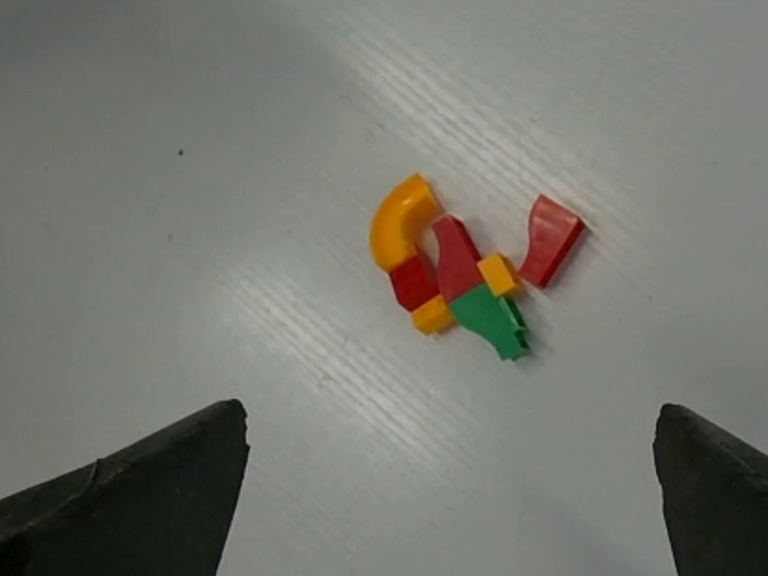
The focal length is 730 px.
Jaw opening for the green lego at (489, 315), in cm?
Approximately 1.9 cm.

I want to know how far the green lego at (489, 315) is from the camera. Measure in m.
Somewhere near 0.292 m.

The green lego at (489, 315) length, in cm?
It's about 3.4 cm long.

